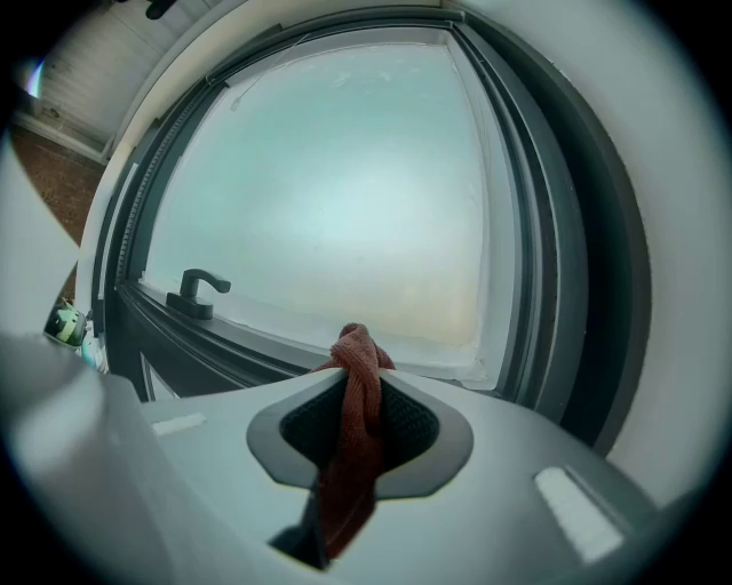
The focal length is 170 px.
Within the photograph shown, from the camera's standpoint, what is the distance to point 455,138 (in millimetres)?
174

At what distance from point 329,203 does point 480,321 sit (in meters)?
0.21

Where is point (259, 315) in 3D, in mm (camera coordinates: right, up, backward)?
(-133, -38, -194)

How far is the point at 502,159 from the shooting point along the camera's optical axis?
0.13 m

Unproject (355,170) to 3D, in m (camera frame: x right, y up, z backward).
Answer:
(-0.013, 0.142, -0.191)

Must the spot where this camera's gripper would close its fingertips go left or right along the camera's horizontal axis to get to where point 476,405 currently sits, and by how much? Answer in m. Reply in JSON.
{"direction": "right", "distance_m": 0.052}

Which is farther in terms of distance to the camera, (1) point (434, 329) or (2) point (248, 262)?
(2) point (248, 262)

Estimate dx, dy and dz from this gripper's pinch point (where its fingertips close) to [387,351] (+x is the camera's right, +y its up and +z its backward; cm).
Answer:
(2.9, -1.4, -6.1)

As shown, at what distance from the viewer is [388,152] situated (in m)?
0.19

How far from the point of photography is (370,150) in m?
0.19

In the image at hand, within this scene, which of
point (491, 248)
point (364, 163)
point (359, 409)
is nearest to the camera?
point (359, 409)

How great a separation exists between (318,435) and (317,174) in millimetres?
258

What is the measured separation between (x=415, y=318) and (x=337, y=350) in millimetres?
96

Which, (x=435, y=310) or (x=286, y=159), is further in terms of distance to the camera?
(x=286, y=159)

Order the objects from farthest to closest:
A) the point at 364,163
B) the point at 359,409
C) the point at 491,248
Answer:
the point at 364,163 → the point at 491,248 → the point at 359,409

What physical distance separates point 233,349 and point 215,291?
13.2cm

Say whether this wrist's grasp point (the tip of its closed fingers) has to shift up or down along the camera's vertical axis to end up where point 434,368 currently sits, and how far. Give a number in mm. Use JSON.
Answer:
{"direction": "down", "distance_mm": 27}

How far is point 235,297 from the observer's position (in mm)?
202

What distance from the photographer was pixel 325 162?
0.653 feet

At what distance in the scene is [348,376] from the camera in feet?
0.30

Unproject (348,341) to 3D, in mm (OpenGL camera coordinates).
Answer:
(-11, -34, -102)

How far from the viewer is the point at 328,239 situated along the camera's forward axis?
0.19 meters

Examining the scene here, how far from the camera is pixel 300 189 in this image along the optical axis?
201 millimetres

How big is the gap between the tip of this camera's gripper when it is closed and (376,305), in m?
0.08

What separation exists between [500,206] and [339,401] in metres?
0.22

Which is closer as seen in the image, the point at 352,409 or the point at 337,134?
the point at 352,409

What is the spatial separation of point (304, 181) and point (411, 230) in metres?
0.15
